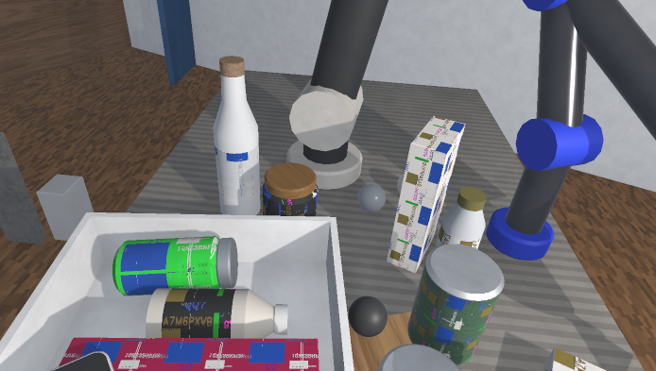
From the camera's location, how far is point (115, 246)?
0.514 meters

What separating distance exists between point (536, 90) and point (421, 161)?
2.175 m

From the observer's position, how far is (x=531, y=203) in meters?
0.553

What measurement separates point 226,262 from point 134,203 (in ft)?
0.885

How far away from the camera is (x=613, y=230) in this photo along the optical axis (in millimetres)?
1983

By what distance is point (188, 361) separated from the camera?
0.345m

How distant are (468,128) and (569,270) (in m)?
0.415

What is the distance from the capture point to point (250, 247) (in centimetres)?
52.8

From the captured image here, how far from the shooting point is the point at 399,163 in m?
0.777

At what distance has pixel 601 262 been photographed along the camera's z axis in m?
1.797

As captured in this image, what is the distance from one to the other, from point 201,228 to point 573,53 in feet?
1.561

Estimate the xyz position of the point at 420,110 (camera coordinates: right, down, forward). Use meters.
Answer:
(0.213, -0.174, 0.980)

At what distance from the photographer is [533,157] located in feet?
1.705

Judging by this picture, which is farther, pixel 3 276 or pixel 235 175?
pixel 3 276

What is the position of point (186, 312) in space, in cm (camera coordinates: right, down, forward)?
(-13.8, 12.4, 40.3)

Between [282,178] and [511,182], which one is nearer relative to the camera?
[282,178]
